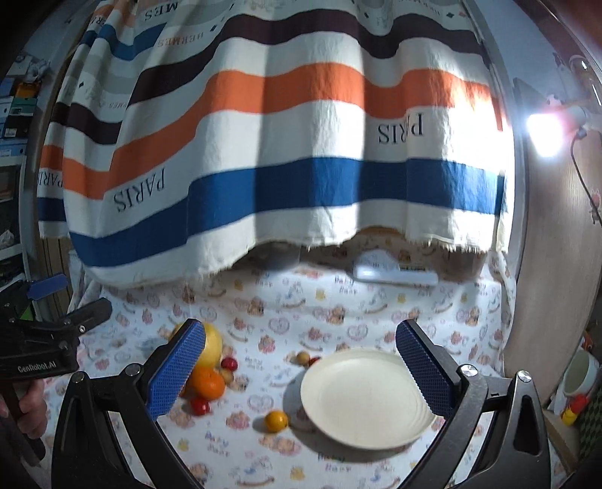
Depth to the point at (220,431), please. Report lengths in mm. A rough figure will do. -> 204 mm.
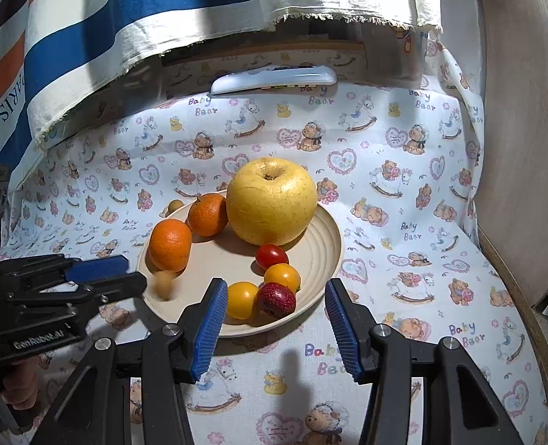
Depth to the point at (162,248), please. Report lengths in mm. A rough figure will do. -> 194 mm.
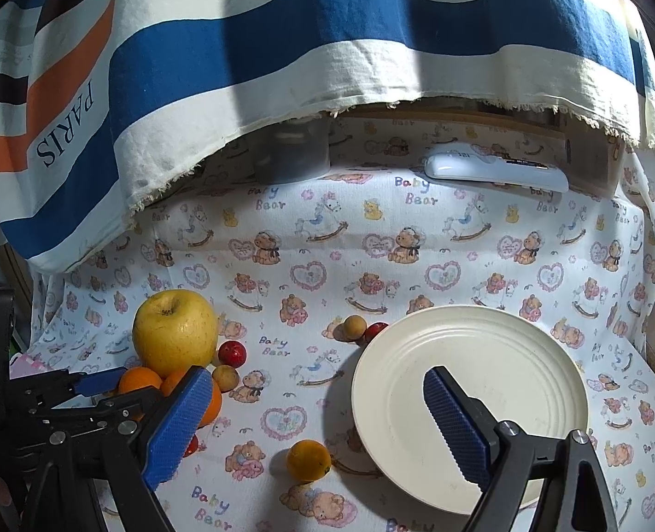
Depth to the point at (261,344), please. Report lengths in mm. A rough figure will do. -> 273 mm.
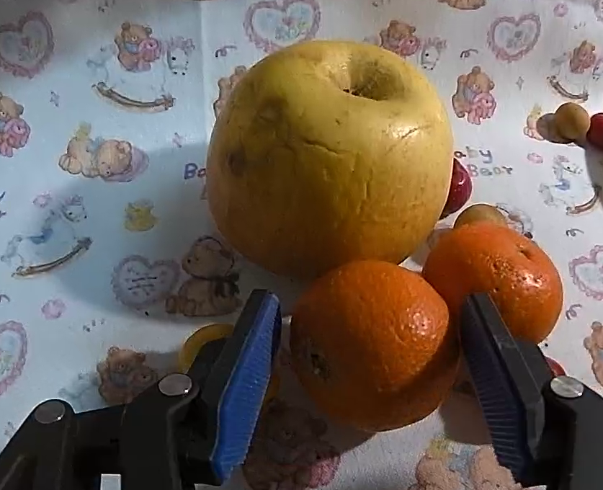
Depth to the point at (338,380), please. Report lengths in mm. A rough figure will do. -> 109 mm.
